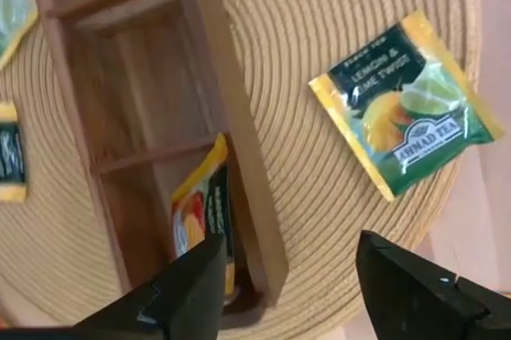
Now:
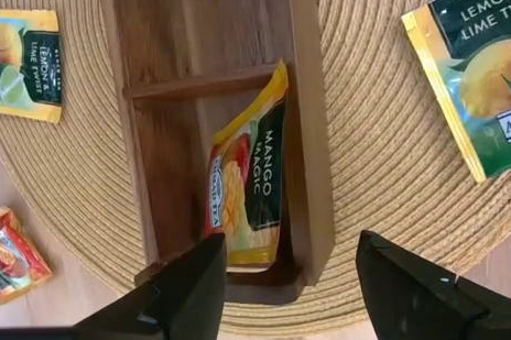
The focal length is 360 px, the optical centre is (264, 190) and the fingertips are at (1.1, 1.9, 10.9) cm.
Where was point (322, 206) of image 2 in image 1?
[271, 239]
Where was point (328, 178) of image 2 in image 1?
[274, 215]
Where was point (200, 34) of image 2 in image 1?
[150, 113]
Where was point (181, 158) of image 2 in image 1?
[146, 219]
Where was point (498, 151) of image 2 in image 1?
[398, 176]
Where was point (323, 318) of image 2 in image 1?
[289, 338]
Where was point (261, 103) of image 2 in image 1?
[208, 165]
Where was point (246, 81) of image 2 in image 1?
[194, 149]
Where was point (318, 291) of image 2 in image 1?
[280, 313]
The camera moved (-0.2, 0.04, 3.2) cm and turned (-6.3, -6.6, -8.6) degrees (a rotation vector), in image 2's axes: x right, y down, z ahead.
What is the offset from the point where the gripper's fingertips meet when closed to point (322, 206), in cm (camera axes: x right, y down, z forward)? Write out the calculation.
In image 1: (271, 239)
Lens distortion: small
Without the rotation = (271, 239) rotated by (6.3, 6.6, 8.6) degrees = (308, 203)
Shift in x = 308 - 322 = -14 px
Pixels from centre = 308 - 264 = 44 px
Depth = (focal length * move right - pixels from centre * move ahead) / shift = (360 * (-0.2) - 44 * 3.2) / (-14) = (-72 - 140.8) / (-14) = -212.8 / (-14) = 15.2 cm
Right of the camera = (x - centre x) * depth / focal length = (322 - 264) * 15.2 / 360 = 2.4 cm
Down from the camera = (y - centre y) * depth / focal length = (206 - 190) * 15.2 / 360 = 0.7 cm
From the fingertips = (right, down, depth) - fingertips = (2.4, 0.7, 15.2) - (1.1, 1.9, 10.9) = (1.3, -1.2, 4.3) cm
Between the fingers? no
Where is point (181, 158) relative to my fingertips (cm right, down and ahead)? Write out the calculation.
In image 1: (146, 219)
Lens distortion: small, but the parallax is too slight for a reliable depth
Estimated depth ~ 17.7 cm
Right of the camera = (x - centre x) * depth / focal length = (181 - 264) * 17.7 / 360 = -4.1 cm
Down from the camera = (y - centre y) * depth / focal length = (158 - 190) * 17.7 / 360 = -1.6 cm
From the fingertips = (right, down, depth) - fingertips = (-4.1, -1.6, 17.7) - (1.1, 1.9, 10.9) = (-5.2, -3.5, 6.8) cm
Between the fingers? no
